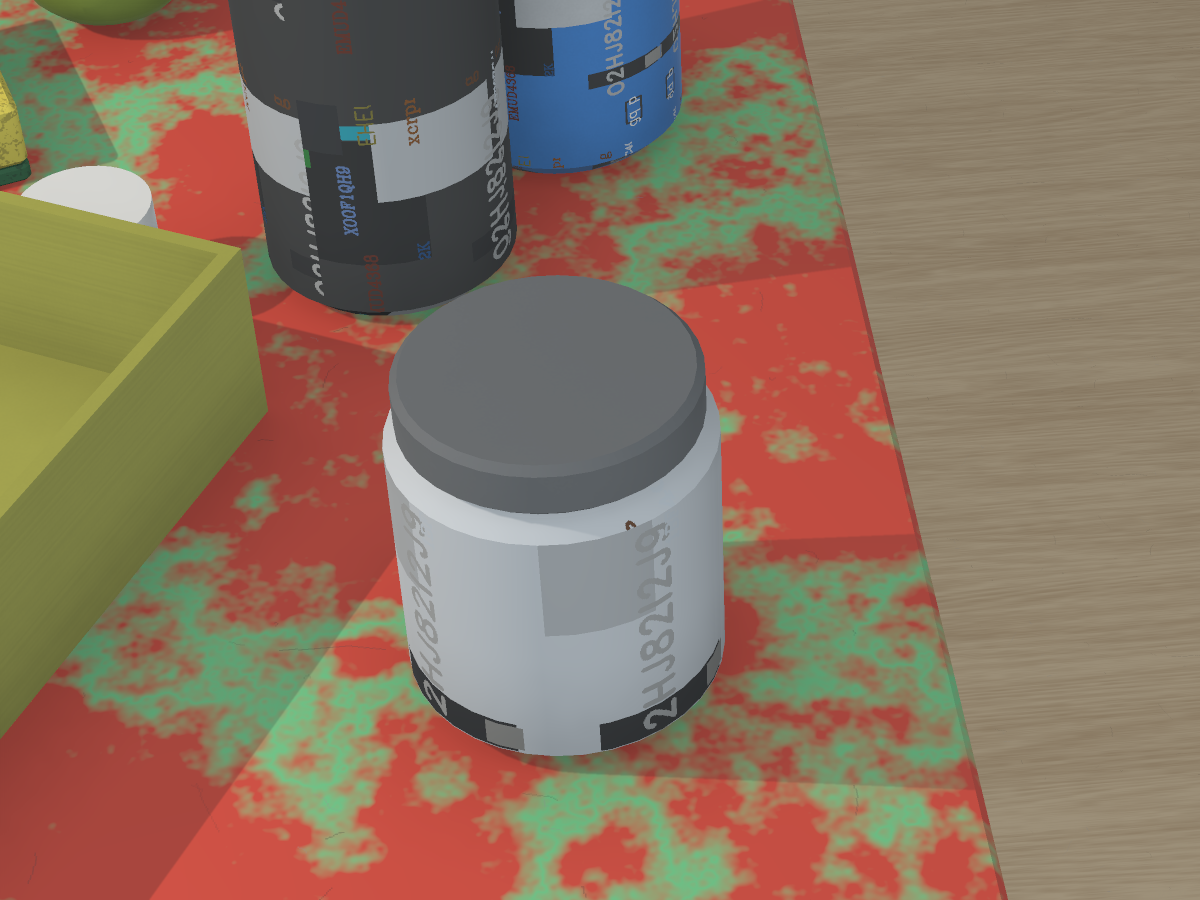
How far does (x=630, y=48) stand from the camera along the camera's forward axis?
821 mm

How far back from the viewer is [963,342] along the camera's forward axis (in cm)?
188.4

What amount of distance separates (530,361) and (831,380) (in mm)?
166

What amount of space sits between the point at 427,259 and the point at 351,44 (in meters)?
0.079

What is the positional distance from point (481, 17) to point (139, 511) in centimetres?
17.2

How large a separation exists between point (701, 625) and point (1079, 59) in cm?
160.2

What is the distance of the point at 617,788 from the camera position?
2.122 ft

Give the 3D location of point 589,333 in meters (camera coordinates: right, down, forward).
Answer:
(-0.003, -0.028, 0.628)

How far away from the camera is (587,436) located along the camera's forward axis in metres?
0.599

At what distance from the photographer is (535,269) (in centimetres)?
81.1

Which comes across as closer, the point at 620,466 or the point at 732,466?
the point at 620,466

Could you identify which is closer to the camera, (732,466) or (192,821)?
(192,821)

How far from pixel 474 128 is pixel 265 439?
0.109m

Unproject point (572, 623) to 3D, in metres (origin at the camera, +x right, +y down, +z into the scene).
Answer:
(-0.007, 0.041, 0.618)

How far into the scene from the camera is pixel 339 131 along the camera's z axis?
0.746 m

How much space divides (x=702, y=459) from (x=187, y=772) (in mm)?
156

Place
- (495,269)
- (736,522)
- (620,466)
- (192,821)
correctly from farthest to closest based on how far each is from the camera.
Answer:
(495,269)
(736,522)
(192,821)
(620,466)

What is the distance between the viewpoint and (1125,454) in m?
1.784

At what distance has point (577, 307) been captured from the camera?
2.086 ft

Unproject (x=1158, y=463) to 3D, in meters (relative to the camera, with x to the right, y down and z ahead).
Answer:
(0.381, 0.009, 1.776)

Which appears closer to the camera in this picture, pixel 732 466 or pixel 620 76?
pixel 732 466

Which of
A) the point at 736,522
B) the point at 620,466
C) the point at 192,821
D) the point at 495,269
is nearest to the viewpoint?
the point at 620,466

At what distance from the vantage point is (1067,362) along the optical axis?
1862mm
